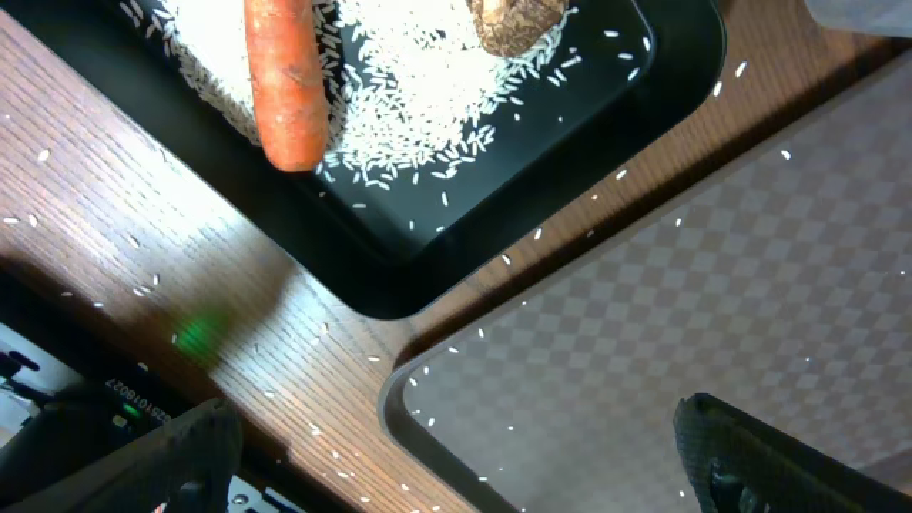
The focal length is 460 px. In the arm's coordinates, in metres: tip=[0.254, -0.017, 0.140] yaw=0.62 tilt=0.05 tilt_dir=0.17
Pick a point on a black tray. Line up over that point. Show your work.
Black tray: at (388, 265)
Going straight down, the gripper lands at: (445, 187)
Error right in the image: about -0.030 m
Error up in the image: about -0.042 m
Image right, in the arm's axes = (cos(yaw), sin(yaw)) = (cos(0.62), sin(0.62)) = (0.814, 0.581)
Image up, in the arm's axes = (-sin(yaw), cos(yaw)) = (-0.581, 0.814)
Move = error right * image right + error up * image up = -0.030 * (0.814, 0.581) + (-0.042) * (-0.581, 0.814) = (0.000, -0.052) m
New position = tip + move = (0.254, -0.017) + (0.000, -0.052) = (0.254, -0.069) m
Length of the move = sqrt(0.000^2 + (-0.052)^2) = 0.052 m
Lined up already (within 0.02 m)? 0.052 >= 0.02, so no
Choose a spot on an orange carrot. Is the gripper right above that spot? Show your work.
Orange carrot: at (287, 71)
Going straight down, the gripper lands at: (445, 187)
Error right in the image: about -0.060 m
Error up in the image: about 0.055 m
Image right, in the arm's axes = (cos(yaw), sin(yaw)) = (cos(0.62), sin(0.62)) = (0.814, 0.581)
Image up, in the arm's axes = (-sin(yaw), cos(yaw)) = (-0.581, 0.814)
Move = error right * image right + error up * image up = -0.060 * (0.814, 0.581) + 0.055 * (-0.581, 0.814) = (-0.081, 0.010) m
New position = tip + move = (0.254, -0.017) + (-0.081, 0.010) = (0.173, -0.007) m
Length of the move = sqrt((-0.081)^2 + 0.010^2) = 0.082 m
Lined up (within 0.02 m)? 0.082 >= 0.02, so no
